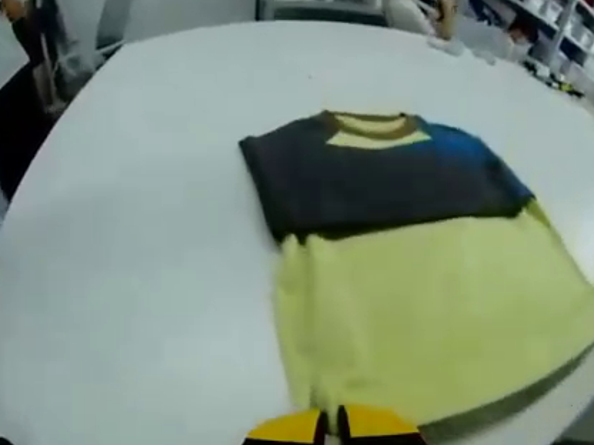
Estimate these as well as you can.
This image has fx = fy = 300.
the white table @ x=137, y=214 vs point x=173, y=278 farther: The white table @ x=137, y=214
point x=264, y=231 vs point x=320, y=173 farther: Point x=320, y=173
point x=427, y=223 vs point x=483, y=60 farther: Point x=483, y=60
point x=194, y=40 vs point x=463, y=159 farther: Point x=194, y=40
